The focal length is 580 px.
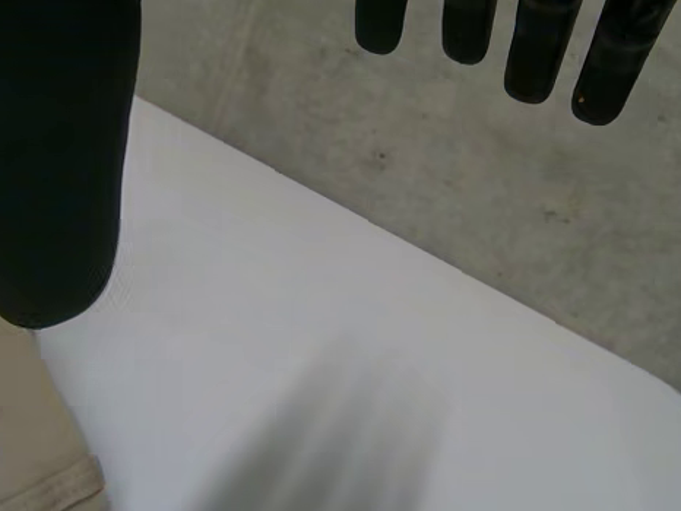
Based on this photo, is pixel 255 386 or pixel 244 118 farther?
pixel 244 118

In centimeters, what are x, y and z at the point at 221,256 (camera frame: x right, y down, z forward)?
(-10.6, 0.0, 52.1)

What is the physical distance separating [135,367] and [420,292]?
0.313 metres

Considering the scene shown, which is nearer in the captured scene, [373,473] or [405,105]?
[373,473]

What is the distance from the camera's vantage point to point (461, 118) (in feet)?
2.050

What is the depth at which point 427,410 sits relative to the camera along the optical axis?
1.418 ft

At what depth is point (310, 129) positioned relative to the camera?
684 mm

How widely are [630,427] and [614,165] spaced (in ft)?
0.860

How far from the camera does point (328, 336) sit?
0.470 m

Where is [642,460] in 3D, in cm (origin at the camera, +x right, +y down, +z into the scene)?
(25.7, 17.5, 48.3)

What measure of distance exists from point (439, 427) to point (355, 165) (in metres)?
0.352

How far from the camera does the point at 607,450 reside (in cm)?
47.7

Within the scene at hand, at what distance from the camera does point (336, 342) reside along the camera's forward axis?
468mm

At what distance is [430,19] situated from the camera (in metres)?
0.602

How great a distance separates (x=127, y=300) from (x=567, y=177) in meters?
0.455

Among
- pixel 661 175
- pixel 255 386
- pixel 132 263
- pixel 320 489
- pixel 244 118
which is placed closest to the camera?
pixel 320 489

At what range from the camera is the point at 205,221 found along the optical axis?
0.560 meters

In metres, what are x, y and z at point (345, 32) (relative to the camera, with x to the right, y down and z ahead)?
(0.006, -0.249, 0.636)

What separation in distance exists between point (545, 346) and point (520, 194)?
0.547ft

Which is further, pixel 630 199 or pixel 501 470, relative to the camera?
pixel 630 199

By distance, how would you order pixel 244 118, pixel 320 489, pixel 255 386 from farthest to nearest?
pixel 244 118
pixel 255 386
pixel 320 489

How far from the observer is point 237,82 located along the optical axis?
695mm

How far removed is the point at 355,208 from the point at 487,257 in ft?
0.545
